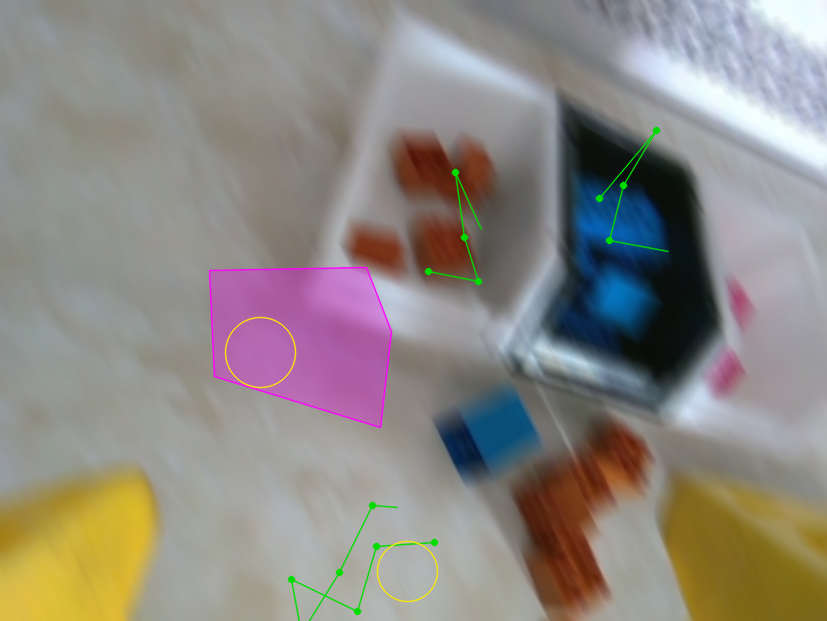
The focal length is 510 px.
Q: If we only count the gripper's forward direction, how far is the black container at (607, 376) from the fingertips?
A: About 19.6 centimeters
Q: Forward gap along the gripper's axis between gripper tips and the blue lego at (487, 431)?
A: About 14.6 centimeters
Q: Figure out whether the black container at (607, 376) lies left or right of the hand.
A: Right
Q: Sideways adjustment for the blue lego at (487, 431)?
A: Right by 4.2 centimeters
